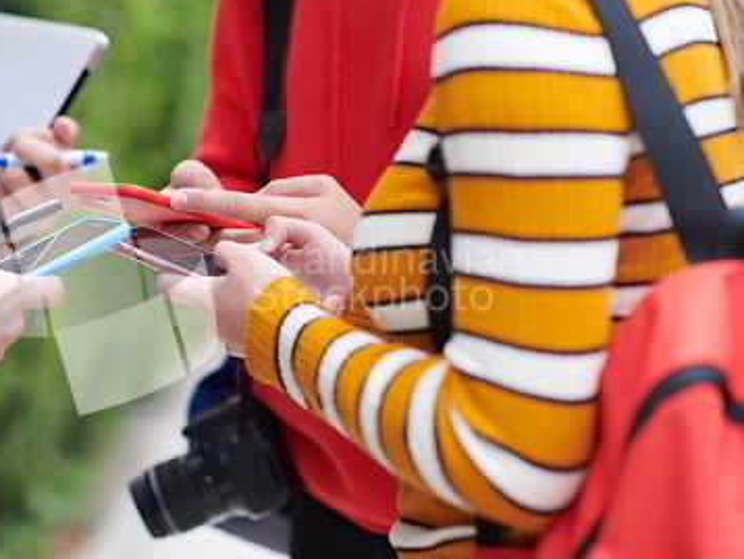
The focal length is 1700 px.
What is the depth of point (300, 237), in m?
1.288
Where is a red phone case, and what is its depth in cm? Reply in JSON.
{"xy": [144, 206], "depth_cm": 125.9}
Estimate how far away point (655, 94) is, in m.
1.032
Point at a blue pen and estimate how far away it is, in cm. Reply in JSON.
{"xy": [15, 161], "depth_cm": 149.1}
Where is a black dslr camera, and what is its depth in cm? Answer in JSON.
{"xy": [217, 472], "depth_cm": 147.3}
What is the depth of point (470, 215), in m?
1.043
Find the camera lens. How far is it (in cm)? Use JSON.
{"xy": [177, 495], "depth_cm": 147.9}
